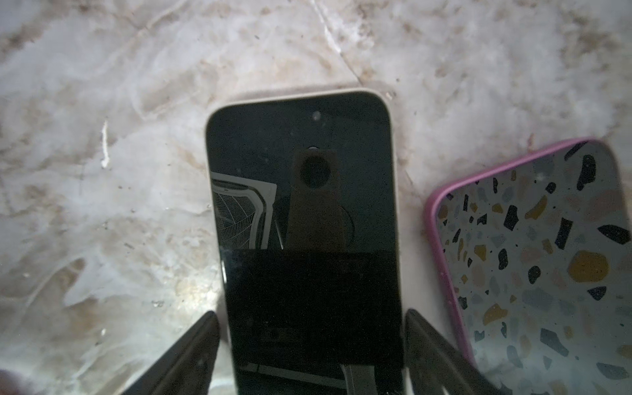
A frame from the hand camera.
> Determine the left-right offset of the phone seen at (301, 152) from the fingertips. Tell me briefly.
0.003 m to the left.
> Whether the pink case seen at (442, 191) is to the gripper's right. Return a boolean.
True
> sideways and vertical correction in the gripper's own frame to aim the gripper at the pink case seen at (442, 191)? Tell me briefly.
Shift 0.051 m to the right and 0.051 m up.
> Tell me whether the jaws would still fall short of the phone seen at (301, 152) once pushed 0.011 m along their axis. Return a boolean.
True
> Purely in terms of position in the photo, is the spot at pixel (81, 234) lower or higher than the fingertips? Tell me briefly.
The spot at pixel (81, 234) is higher in the photo.
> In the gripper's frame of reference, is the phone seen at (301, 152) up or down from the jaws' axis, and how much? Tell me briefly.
The gripper should go 0.062 m up.
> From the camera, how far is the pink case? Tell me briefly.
Estimated at 0.084 m.
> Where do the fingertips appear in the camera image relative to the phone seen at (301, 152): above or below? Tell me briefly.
In the camera image, the fingertips are below the phone seen at (301, 152).
